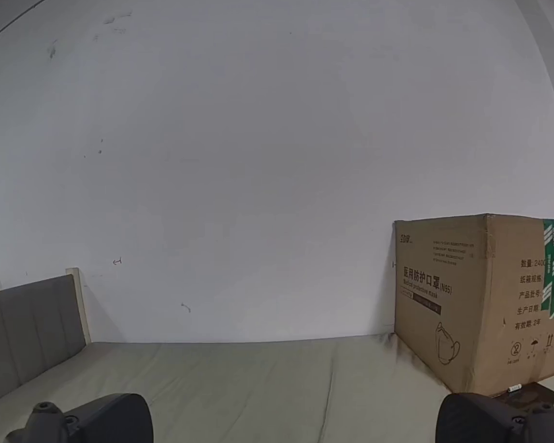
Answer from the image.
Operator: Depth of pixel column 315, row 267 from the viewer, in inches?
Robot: ~44.1 in
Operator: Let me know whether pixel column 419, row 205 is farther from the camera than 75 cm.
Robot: Yes
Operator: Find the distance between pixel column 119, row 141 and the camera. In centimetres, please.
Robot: ~118.3 cm
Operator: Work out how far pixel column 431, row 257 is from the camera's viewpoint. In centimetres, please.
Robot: ~79.5 cm
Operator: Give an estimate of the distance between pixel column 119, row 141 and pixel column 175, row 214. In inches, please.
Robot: ~19.4 in
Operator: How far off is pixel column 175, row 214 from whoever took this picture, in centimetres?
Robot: ~115.4 cm
